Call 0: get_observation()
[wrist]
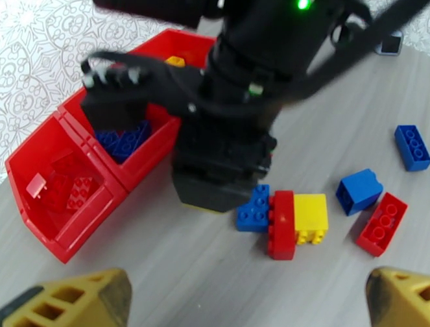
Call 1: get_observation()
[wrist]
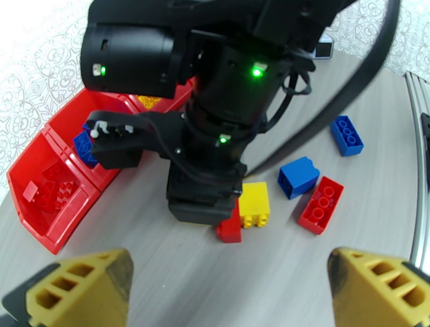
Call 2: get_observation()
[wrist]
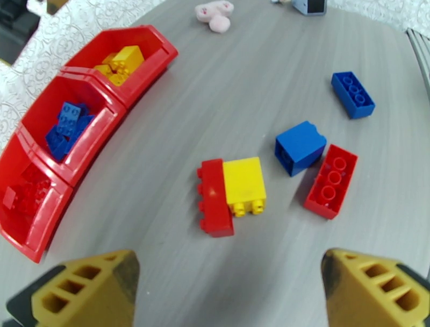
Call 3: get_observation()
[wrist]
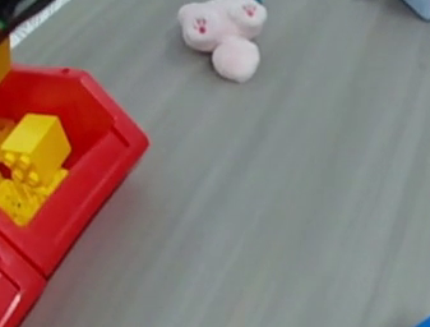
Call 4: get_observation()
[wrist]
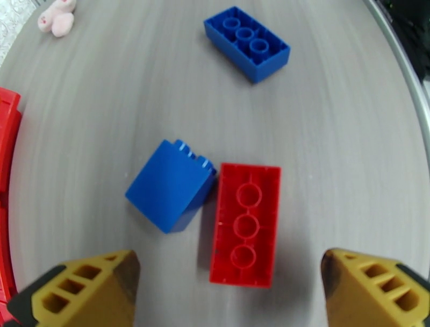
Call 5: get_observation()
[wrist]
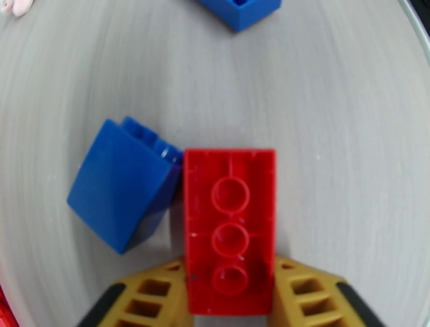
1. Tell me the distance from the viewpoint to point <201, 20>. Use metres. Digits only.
0.105
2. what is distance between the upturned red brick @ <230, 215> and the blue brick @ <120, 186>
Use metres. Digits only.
0.038
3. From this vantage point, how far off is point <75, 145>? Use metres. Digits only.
0.103
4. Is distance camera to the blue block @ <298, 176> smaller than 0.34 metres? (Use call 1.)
yes
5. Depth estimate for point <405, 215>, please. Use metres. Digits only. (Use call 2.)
0.168
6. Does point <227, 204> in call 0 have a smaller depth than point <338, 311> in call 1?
no
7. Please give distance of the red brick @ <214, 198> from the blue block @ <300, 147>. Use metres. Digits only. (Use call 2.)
0.087
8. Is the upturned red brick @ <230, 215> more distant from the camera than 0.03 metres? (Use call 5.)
yes
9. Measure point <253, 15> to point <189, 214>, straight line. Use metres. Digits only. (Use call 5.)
0.096
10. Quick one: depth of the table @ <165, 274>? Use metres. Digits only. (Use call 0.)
0.262
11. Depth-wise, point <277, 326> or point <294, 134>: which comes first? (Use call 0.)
point <277, 326>
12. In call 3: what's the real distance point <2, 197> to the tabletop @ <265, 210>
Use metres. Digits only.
0.188
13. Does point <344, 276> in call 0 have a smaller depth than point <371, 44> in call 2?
yes
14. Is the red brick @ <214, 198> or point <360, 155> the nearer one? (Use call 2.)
red brick @ <214, 198>
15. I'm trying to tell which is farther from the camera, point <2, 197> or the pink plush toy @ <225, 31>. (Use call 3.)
pink plush toy @ <225, 31>
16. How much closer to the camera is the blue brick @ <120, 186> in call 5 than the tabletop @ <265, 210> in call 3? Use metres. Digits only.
0.267
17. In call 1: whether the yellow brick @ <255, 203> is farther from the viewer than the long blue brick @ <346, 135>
no
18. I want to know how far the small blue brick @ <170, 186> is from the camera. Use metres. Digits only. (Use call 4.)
0.108
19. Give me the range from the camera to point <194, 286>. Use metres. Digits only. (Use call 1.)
0.211
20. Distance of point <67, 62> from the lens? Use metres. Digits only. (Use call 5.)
0.109
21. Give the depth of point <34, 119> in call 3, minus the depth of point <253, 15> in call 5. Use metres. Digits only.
0.281
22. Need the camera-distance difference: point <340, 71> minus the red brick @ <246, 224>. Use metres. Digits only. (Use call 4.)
0.039
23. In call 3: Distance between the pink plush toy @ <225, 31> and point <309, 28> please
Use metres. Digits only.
0.087
